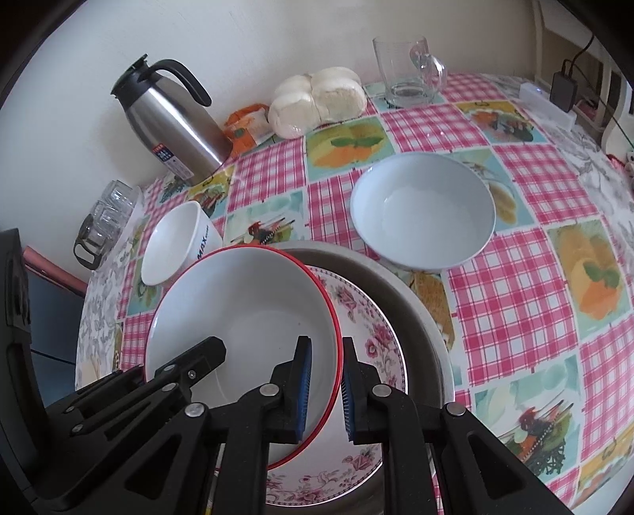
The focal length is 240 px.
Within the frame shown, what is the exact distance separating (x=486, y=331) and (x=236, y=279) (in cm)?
19.2

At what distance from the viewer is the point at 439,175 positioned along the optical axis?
0.180 metres

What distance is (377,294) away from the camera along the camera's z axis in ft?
0.519

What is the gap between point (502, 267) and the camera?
0.567ft

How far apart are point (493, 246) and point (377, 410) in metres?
0.192

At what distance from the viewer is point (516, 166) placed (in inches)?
7.70

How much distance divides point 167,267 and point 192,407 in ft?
0.935

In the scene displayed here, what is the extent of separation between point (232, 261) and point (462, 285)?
0.179 meters

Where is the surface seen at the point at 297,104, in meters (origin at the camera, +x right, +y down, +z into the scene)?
(-0.033, -0.246, 0.277)

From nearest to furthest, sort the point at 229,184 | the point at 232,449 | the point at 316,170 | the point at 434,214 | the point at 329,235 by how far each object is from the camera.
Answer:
the point at 232,449, the point at 434,214, the point at 329,235, the point at 316,170, the point at 229,184

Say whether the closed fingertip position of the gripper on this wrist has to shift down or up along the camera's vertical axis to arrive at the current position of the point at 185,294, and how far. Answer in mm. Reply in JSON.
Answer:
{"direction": "up", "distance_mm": 27}

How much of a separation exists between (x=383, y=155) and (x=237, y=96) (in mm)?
372

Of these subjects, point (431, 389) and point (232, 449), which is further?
point (431, 389)

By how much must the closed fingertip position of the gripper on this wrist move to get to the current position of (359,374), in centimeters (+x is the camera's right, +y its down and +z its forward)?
(1.4, 0.1, -3.9)

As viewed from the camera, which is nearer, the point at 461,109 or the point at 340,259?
the point at 340,259

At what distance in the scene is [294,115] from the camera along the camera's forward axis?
294 mm

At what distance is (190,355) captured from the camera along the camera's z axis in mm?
122

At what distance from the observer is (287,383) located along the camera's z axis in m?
0.085

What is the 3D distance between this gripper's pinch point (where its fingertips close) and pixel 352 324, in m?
0.047

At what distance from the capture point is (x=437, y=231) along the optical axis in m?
0.181

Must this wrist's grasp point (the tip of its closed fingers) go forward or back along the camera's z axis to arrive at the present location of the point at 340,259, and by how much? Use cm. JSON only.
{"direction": "forward", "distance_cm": 4.3}

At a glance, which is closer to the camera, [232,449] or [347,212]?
[232,449]

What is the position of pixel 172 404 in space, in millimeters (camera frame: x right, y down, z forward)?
(-62, 53, 78)

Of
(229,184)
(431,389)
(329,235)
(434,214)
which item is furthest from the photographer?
(229,184)

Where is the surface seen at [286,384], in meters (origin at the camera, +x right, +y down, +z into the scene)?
(-0.013, 0.040, 0.085)

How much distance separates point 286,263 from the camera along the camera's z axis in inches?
4.77

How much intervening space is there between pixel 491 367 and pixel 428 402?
0.257 ft
